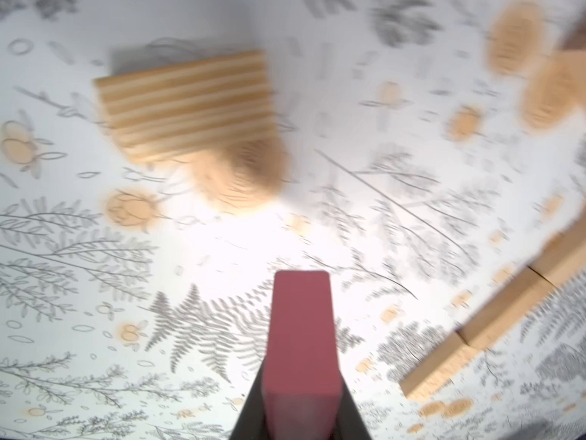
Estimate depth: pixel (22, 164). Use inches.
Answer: 4.2 in
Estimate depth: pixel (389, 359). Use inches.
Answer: 8.9 in
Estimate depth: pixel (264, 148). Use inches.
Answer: 4.8 in
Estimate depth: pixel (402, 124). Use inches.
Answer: 5.1 in
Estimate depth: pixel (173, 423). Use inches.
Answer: 8.3 in
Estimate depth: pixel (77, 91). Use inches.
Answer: 3.9 in
